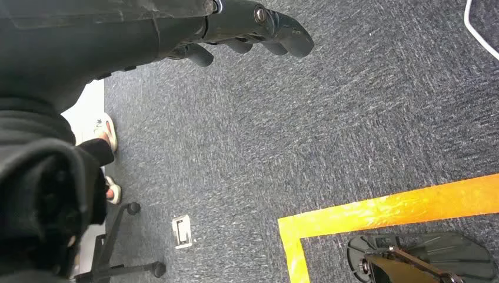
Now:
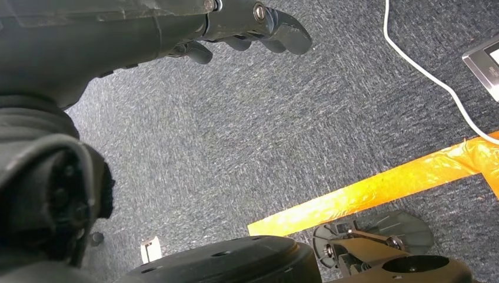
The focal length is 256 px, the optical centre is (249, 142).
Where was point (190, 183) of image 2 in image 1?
[223, 167]
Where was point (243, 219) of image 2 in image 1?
[273, 211]
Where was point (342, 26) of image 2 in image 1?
[409, 8]
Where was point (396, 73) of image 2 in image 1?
[474, 69]
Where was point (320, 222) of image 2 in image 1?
[357, 228]
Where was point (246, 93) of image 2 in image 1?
[288, 80]
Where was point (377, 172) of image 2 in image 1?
[432, 184]
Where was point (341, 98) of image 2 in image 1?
[397, 94]
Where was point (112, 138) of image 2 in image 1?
[151, 114]
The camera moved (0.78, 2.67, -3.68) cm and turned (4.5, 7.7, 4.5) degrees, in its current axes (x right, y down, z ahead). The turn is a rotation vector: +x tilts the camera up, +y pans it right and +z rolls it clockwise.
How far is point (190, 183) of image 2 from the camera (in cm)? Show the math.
In image 1: (223, 167)
Lens distortion: small
Without the rotation = (223, 167) rotated by (-4.5, -7.7, -4.5) degrees = (190, 192)
Parallax in y = 192 - 183 = 9 px, too small to triangulate
Depth ≈ 92.6 cm
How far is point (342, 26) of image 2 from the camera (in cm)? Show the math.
In image 1: (409, 8)
Lens distortion: small
Without the rotation = (409, 8) rotated by (-4.5, -7.7, -4.5) degrees = (351, 31)
Parallax in x = 351 - 342 = 9 px, too small to triangulate
Depth ≈ 61.2 cm
